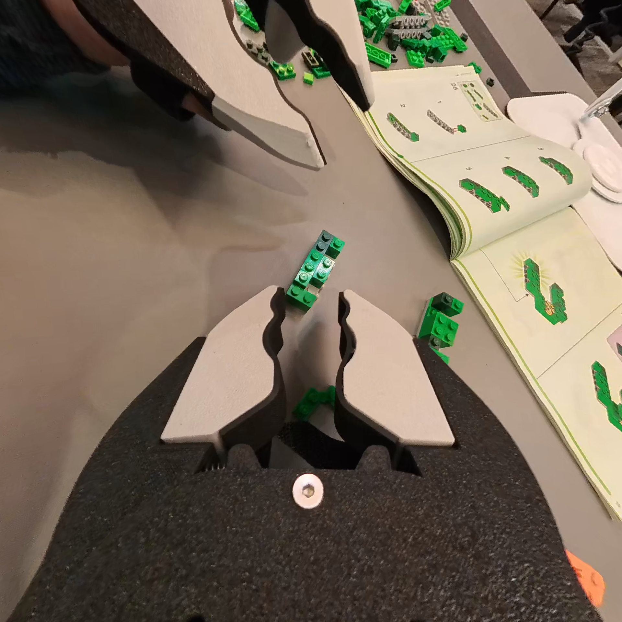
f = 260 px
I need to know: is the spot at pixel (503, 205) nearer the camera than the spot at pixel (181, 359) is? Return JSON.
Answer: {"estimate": false}
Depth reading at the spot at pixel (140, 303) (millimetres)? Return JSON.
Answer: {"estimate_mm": 136}
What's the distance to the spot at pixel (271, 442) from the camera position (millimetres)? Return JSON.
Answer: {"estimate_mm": 133}
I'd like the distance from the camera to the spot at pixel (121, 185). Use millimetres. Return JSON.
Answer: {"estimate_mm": 151}
